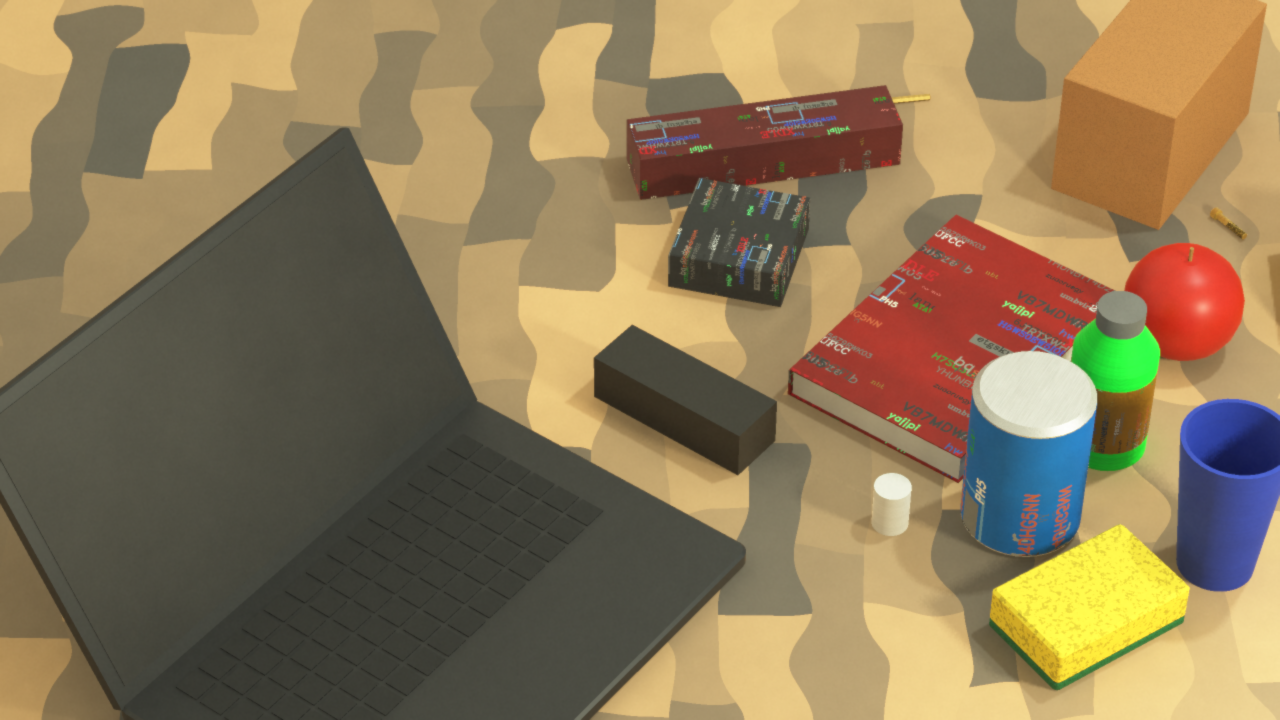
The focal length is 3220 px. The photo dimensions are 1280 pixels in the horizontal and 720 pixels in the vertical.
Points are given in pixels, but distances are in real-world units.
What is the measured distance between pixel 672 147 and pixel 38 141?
44.7cm

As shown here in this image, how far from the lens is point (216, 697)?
186.6cm

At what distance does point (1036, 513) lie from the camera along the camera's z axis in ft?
6.349

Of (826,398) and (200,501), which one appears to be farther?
(826,398)

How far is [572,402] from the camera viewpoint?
2064 mm

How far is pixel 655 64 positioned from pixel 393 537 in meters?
0.509

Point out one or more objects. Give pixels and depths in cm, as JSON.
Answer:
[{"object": "bolt", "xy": [1227, 222], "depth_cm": 218.6}]

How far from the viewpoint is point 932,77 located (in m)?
2.310

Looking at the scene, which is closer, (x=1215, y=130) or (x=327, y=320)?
(x=327, y=320)

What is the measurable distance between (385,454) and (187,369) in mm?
162

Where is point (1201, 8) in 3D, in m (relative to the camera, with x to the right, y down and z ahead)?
(0.385, -0.241, 2.208)

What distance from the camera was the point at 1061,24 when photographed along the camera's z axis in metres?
2.356

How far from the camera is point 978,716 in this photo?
73.77 inches

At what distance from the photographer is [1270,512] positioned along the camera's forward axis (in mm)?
1904

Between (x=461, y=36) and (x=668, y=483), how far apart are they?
47.9 centimetres

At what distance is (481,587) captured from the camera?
192.9 centimetres

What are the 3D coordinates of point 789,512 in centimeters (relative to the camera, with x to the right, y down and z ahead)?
(9.2, 9.4, 199.3)

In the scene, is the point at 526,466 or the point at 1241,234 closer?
the point at 526,466
